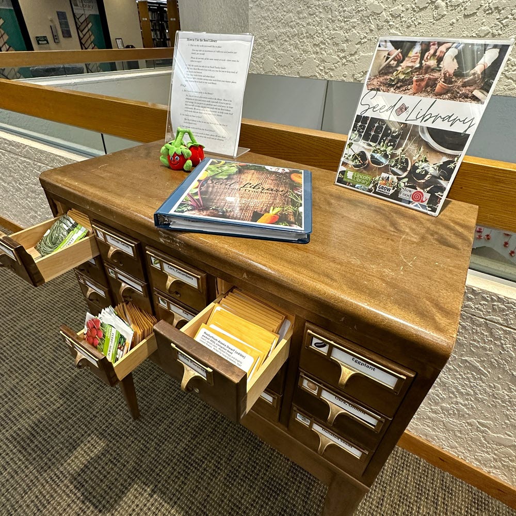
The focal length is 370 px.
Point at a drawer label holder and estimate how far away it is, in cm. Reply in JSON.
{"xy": [355, 364], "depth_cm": 47.1}
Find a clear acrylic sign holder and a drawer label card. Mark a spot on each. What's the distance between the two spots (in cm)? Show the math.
Clear acrylic sign holder: at (209, 90), depth ≈ 71.7 cm
Drawer label card: at (364, 367), depth ≈ 46.6 cm
Gap in the image plane ≈ 51.1 cm
Depth gap = 71.7 - 46.6 = 25.1 cm
Straight-line distance = √(gap in the image plane² + depth gap²) = √(51.1² + 25.1²) = 56.9 cm
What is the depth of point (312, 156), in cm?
73.6
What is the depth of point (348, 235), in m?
0.521
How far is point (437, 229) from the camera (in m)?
0.535
